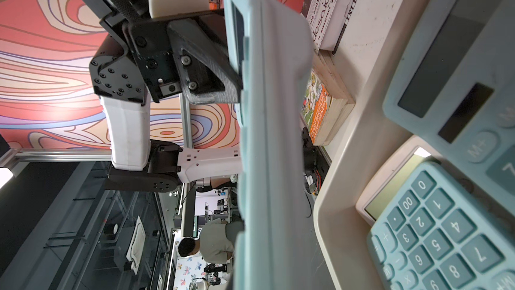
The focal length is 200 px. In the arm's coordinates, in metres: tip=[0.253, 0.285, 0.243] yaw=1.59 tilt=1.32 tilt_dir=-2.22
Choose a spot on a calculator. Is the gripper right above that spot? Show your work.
Calculator: at (455, 268)
Going straight down, the gripper lands at: (448, 235)
Gap right in the image ≈ 0.001 m
Gap up in the image ≈ -0.018 m
Image right, in the arm's axes = (cos(yaw), sin(yaw)) = (cos(1.59), sin(1.59)) = (-0.019, 1.000)
Image up, in the arm's axes = (-sin(yaw), cos(yaw)) = (-1.000, -0.019)
Move = gap right × image right + gap up × image up = 0.001 × (-0.019, 1.000) + (-0.018) × (-1.000, -0.019) = (0.018, 0.001) m
Goal = tip + move = (0.253, 0.285) + (0.018, 0.001) = (0.271, 0.286) m
Length of the move = √(0.018² + 0.001²) = 0.018 m
Lined up (within 0.02 m)? 0.018 < 0.02, so yes
